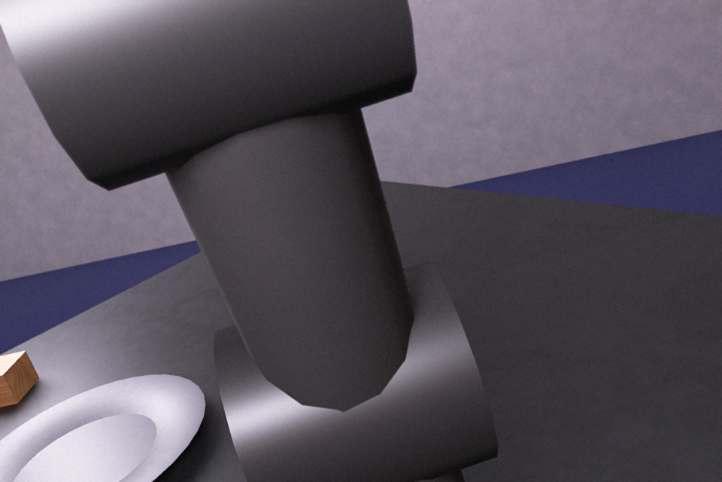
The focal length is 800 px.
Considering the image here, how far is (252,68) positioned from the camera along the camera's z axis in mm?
221

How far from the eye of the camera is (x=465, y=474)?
0.546m

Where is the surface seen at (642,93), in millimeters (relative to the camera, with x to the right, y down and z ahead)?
(1096, -575, 3098)

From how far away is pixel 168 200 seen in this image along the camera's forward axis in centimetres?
372.3

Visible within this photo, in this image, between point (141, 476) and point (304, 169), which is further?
point (141, 476)

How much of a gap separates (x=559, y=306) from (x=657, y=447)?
217 mm

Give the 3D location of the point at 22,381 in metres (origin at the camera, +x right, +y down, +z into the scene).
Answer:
(-0.376, 0.156, 0.883)

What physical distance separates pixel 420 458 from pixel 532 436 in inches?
9.81

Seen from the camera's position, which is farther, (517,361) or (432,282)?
(517,361)

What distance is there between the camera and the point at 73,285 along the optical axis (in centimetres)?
368.7

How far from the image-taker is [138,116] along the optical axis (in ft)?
0.730

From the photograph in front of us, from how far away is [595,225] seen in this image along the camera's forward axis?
0.853 meters

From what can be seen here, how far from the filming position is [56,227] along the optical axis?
3.911 metres

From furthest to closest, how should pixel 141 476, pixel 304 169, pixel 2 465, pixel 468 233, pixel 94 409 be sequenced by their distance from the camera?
pixel 468 233, pixel 94 409, pixel 2 465, pixel 141 476, pixel 304 169

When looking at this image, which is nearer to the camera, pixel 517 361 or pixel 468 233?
pixel 517 361

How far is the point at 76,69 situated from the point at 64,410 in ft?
2.145

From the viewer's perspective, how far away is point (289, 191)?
260mm

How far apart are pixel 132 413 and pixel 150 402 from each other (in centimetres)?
2.0

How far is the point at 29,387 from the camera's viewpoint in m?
0.893

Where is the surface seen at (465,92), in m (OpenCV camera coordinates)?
(0.423, -0.604, 3.236)

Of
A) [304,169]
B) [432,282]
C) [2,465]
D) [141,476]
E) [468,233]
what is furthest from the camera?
[468,233]

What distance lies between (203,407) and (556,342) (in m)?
0.313

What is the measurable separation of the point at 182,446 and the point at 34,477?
5.97 inches
